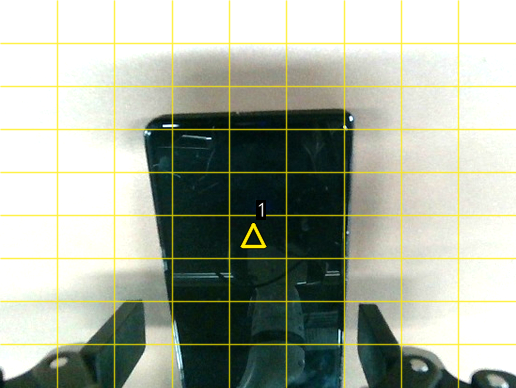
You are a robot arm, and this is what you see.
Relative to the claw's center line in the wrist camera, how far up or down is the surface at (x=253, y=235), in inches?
up 1.7 in
